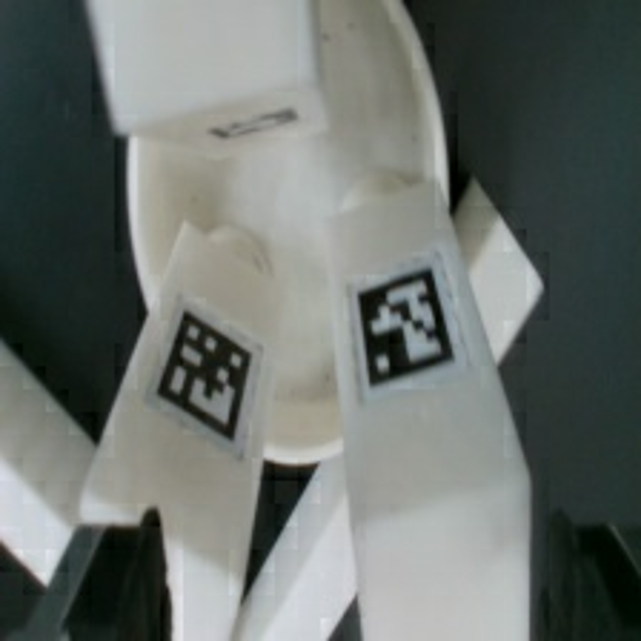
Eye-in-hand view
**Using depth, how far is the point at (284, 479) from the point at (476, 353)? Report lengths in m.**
0.115 m

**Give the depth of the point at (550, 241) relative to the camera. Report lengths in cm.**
17.4 cm

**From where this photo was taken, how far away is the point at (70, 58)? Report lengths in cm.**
16.1 cm

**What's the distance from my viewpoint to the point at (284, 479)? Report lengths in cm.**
20.0 cm

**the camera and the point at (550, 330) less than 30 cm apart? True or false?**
true

